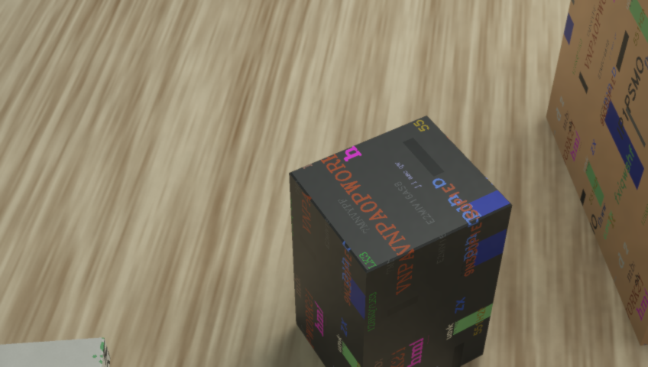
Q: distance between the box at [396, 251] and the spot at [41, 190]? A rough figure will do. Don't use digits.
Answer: twenty-eight centimetres
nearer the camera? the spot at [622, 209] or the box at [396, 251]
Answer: the box at [396, 251]
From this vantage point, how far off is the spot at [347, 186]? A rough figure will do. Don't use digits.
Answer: forty-four centimetres
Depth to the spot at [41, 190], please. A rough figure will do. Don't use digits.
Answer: sixty-one centimetres
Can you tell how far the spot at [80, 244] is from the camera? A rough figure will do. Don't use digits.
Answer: fifty-eight centimetres
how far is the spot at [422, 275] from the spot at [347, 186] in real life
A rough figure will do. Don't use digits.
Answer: five centimetres
